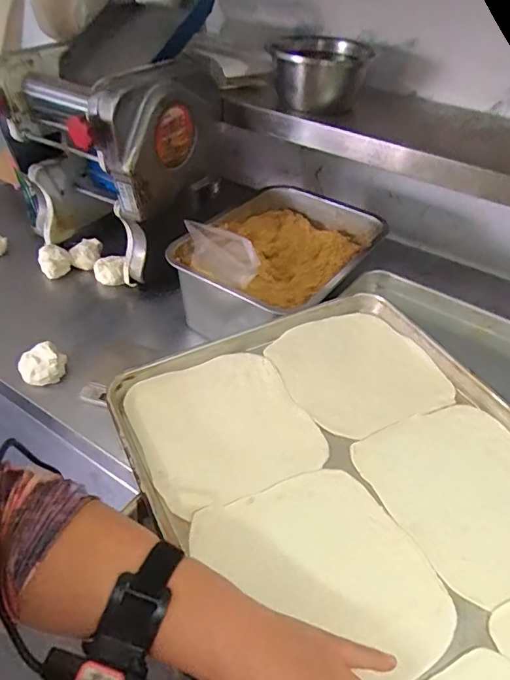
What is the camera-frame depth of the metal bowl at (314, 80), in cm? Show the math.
Edges: (268, 52), (374, 52)
Real size parallel to the image plane ≈ 19.5 cm
Size in the image = 374 - 268 = 106 px
Focal length ≈ 480 px
Distance = focal length * real size / size in the image = 480 * 19.5 / 106 = 88.3 cm
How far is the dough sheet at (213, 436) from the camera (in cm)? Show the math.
Edges: (152, 484), (312, 419)
Real size parallel to the image plane ≈ 19.5 cm
Size in the image = sqrt((312 - 152)^2 + (484 - 419)^2) = 173 px
Distance = focal length * real size / size in the image = 480 * 19.5 / 173 = 54.1 cm
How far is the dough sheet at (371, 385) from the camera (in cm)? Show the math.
Edges: (264, 352), (454, 402)
Real size parallel to the image plane ≈ 24.7 cm
Size in the image = sqrt((454 - 264)^2 + (402 - 352)^2) = 196 px
Distance = focal length * real size / size in the image = 480 * 24.7 / 196 = 60.5 cm
